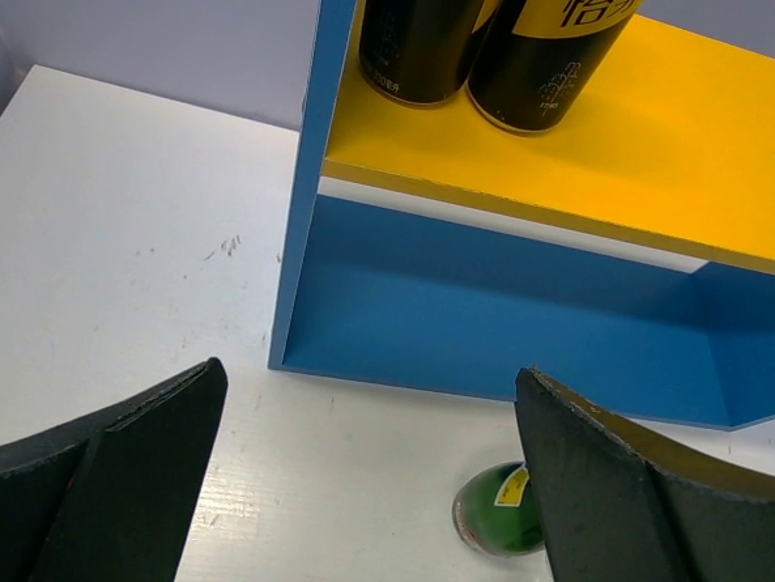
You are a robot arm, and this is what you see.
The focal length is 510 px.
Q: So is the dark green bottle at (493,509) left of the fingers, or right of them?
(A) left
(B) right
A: B
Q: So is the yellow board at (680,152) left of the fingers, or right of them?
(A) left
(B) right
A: B
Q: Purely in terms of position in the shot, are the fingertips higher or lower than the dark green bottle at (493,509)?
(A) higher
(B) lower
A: A
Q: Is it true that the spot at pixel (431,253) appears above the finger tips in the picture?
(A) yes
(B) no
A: A
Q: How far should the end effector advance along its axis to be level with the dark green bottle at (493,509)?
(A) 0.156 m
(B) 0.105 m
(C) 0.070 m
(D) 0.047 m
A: D
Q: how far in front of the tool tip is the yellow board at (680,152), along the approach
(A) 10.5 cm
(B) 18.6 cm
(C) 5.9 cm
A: B
